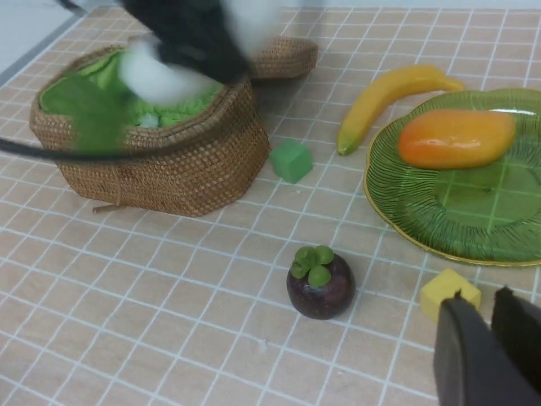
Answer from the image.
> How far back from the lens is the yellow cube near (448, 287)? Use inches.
~17 in
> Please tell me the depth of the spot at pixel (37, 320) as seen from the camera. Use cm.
~56 cm
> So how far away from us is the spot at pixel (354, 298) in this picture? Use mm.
~485 mm
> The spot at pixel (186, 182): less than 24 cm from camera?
no
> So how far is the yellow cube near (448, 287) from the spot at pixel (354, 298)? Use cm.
~9 cm
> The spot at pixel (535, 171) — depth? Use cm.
~54 cm
